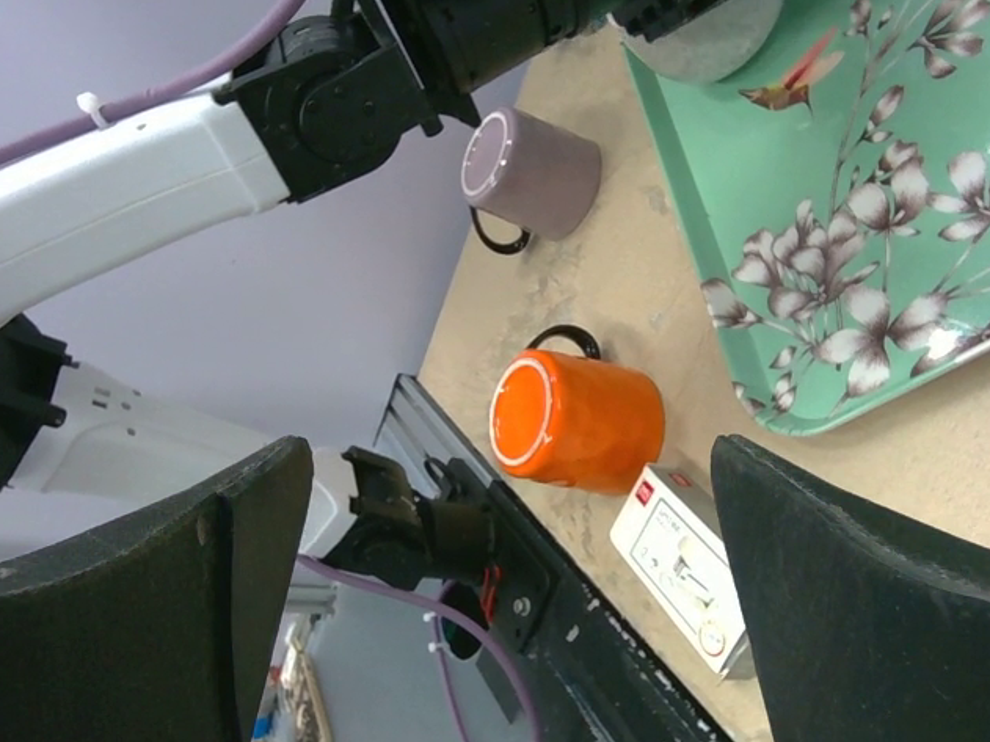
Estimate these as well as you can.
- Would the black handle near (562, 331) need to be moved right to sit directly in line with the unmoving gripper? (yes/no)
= no
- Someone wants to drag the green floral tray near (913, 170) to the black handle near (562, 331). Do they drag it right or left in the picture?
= left
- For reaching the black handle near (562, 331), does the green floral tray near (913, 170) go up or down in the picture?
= down
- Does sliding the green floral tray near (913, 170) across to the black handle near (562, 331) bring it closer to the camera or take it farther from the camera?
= farther
